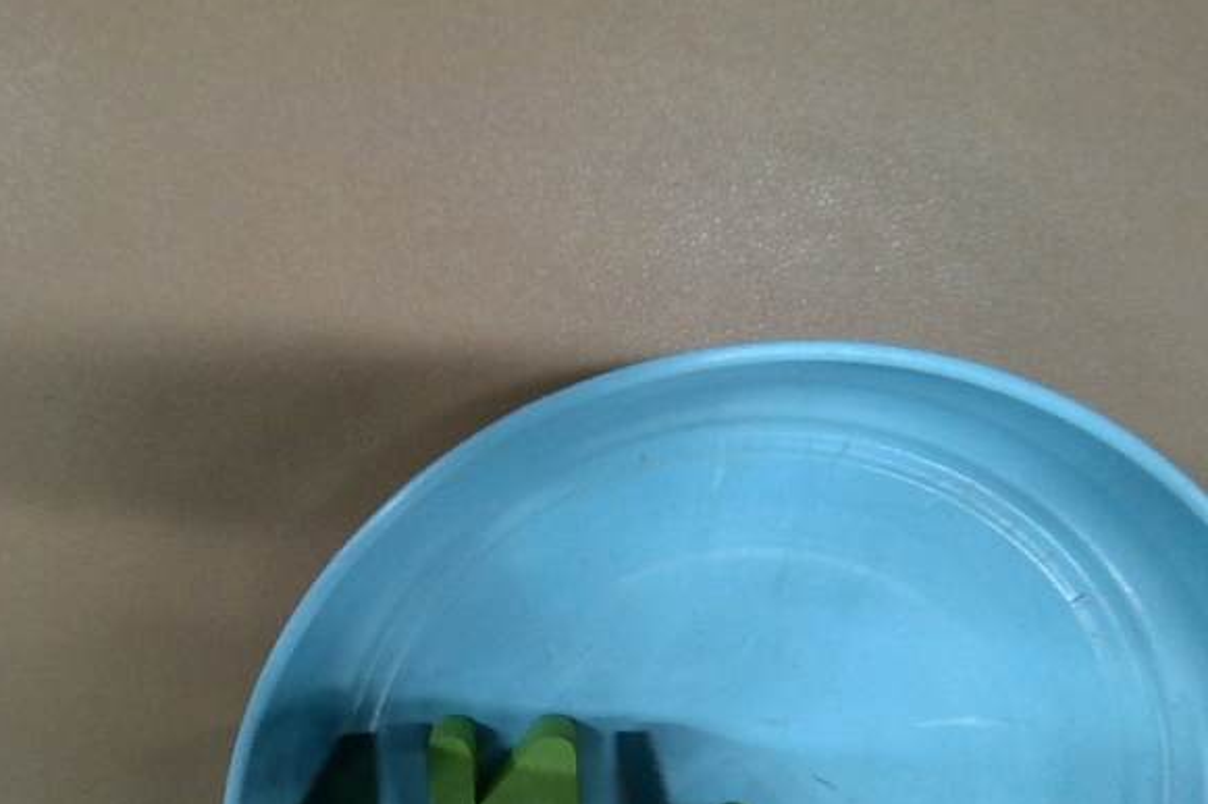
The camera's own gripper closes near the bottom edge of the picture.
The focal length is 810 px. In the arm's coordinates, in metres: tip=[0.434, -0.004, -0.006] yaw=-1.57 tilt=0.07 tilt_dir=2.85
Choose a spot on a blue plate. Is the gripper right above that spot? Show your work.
Blue plate: at (890, 595)
Going straight down, the gripper lands at: (494, 777)
Offset right in the image ≈ 0.077 m
Offset up in the image ≈ 0.039 m
Image right, in the arm's axes = (cos(yaw), sin(yaw)) = (cos(-1.57), sin(-1.57)) = (0.001, -1.000)
Image up, in the arm's axes = (-sin(yaw), cos(yaw)) = (1.000, 0.001)
Move = offset right * image right + offset up * image up = 0.077 * (0.001, -1.000) + 0.039 * (1.000, 0.001) = (0.039, -0.077) m
New position = tip + move = (0.434, -0.004) + (0.039, -0.077) = (0.473, -0.081) m
Distance to move = sqrt(0.039^2 + (-0.077)^2) = 0.086 m
Lined up (within 0.02 m)? 0.086 >= 0.02, so no
